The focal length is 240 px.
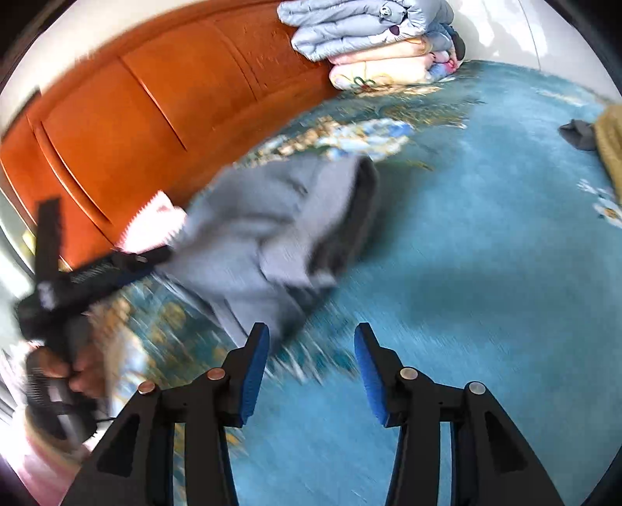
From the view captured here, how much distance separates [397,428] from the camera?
0.099 meters

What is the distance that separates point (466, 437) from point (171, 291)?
31.5 centimetres

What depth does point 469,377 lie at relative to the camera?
0.096 meters

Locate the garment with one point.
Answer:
(264, 234)

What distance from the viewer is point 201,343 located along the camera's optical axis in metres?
0.186

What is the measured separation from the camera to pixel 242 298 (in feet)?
0.555

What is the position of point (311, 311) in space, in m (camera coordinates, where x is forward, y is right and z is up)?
(0.171, 0.001, -0.031)

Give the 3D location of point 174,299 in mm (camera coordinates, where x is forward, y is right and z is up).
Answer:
(251, -163, -38)

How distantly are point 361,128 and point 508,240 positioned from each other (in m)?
0.362

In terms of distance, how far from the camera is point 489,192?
0.549 ft

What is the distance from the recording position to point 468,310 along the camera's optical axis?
0.394 ft

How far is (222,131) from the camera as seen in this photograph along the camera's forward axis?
1.782 ft

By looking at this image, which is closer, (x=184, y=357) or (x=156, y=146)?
(x=184, y=357)

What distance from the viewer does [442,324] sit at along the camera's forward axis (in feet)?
0.405

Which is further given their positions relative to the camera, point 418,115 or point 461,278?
point 418,115

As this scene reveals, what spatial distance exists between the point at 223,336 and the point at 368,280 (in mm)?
123

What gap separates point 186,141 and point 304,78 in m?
0.474
